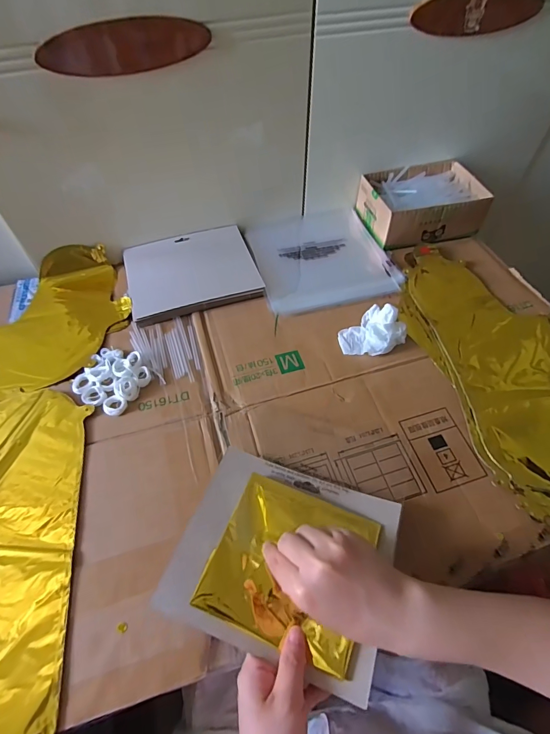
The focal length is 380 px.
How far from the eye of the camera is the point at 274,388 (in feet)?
1.612

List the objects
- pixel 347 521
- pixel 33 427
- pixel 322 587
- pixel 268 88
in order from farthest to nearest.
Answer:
1. pixel 268 88
2. pixel 33 427
3. pixel 347 521
4. pixel 322 587

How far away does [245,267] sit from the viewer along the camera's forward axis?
2.002 feet

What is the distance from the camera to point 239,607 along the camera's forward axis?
0.334 m

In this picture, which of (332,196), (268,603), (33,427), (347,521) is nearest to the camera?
(268,603)

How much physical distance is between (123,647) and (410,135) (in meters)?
0.857

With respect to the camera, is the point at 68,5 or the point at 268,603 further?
the point at 68,5

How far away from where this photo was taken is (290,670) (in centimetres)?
30.0

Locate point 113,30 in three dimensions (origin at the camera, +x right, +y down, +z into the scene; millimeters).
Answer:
(-179, -374, 421)

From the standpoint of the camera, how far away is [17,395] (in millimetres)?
483

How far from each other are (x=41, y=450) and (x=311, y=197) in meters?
0.579

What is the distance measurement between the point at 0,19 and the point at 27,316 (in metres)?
0.860

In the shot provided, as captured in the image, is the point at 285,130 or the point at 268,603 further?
the point at 285,130

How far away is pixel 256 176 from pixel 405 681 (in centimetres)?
77.5

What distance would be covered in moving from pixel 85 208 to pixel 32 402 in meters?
0.318

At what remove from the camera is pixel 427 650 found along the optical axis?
0.274m

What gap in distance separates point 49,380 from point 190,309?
0.697 feet

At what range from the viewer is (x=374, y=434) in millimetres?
458

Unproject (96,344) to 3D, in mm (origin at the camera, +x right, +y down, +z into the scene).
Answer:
(-254, -32, 542)

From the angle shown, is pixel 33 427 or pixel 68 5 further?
pixel 68 5

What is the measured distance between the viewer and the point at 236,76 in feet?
1.994

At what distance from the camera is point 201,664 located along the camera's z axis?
336 mm

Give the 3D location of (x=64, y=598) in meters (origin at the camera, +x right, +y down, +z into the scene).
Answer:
(-0.201, 0.221, 0.362)
